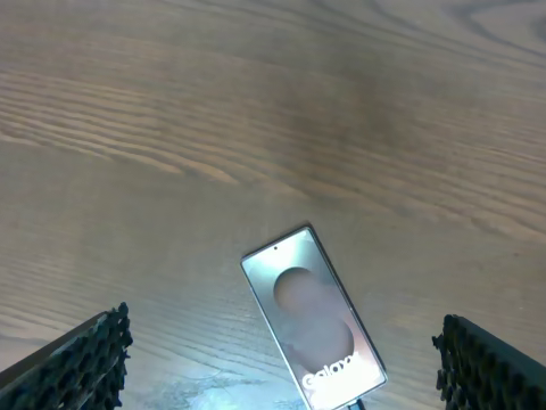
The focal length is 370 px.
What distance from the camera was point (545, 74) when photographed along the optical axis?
1.297ft

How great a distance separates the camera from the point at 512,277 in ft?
1.169

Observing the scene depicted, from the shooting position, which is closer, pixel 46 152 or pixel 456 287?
pixel 456 287

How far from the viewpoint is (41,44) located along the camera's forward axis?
0.428m

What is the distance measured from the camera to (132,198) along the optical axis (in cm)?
38.9

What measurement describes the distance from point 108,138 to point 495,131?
416 mm

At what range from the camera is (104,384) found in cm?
8.5

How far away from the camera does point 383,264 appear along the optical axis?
1.196ft

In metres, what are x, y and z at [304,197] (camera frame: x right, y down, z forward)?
(0.033, -0.008, 0.381)

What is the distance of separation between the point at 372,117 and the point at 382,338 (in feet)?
0.746

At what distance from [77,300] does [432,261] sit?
1.164 ft

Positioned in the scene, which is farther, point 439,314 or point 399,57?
point 399,57

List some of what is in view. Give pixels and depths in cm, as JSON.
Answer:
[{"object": "phone", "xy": [315, 322], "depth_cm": 35.1}]

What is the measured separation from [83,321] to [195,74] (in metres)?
0.280

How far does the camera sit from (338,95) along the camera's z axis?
1.315 ft

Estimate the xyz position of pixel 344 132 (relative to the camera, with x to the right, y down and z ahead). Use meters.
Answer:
(0.076, -0.077, 0.392)

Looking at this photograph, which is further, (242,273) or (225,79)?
(225,79)

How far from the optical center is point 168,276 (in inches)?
14.67
